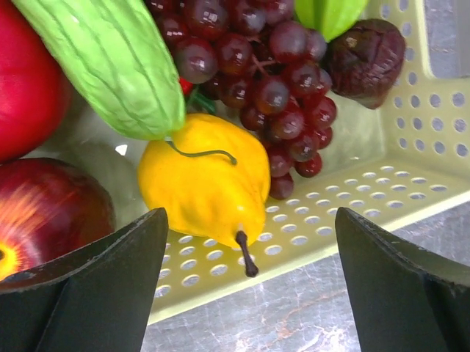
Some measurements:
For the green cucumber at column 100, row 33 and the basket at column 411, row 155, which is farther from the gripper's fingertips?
basket
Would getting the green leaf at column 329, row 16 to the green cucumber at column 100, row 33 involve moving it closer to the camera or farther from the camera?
closer
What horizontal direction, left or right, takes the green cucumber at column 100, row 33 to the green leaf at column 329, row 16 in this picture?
right
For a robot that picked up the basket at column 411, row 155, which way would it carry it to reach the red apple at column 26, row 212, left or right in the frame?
left
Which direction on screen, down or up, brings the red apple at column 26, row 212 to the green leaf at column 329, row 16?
up
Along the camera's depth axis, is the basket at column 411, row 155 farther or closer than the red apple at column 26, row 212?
farther
